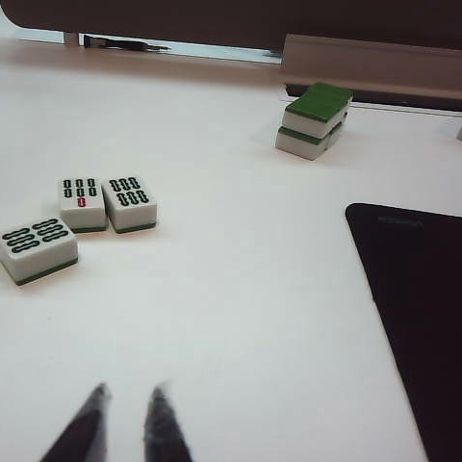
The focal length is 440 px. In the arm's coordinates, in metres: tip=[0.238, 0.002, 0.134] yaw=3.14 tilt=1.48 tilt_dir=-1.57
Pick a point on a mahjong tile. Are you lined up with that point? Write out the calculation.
Mahjong tile: pixel (35, 249)
Spot straight below the gripper: below the picture
Gap right in the picture ≈ -0.074 m
Gap up in the picture ≈ 0.161 m
Picture right, in the arm's axes = (cos(yaw), sin(yaw)) = (cos(3.14), sin(3.14)) = (-1.000, 0.002)
Picture up, in the arm's axes = (-sin(yaw), cos(yaw)) = (-0.002, -1.000)
Move = gap right * picture right + gap up * picture up = -0.074 * (-1.000, 0.002) + 0.161 * (-0.002, -1.000) = (0.074, -0.161) m
Target = tip + move = (0.238, 0.002) + (0.074, -0.161) = (0.312, -0.159) m
Distance to move = sqrt(0.074^2 + (-0.161)^2) = 0.177 m
Lined up (within 0.02 m)? 0.177 >= 0.02, so no
